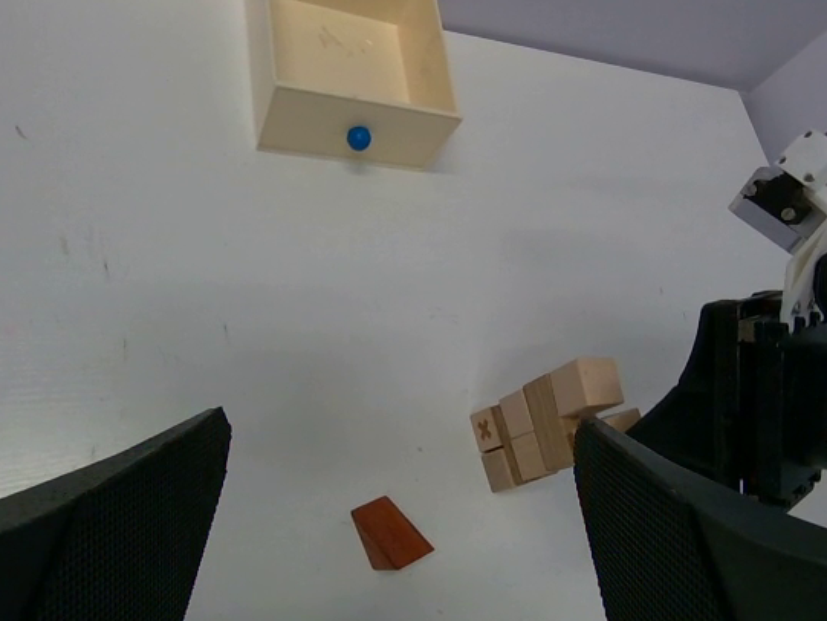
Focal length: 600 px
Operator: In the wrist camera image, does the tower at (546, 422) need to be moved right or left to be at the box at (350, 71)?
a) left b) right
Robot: a
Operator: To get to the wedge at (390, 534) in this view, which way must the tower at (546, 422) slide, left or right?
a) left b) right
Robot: a
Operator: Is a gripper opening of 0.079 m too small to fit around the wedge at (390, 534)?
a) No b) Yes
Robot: a
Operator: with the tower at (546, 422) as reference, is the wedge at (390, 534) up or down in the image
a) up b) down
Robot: b
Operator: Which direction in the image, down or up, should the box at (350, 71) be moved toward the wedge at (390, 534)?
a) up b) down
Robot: b
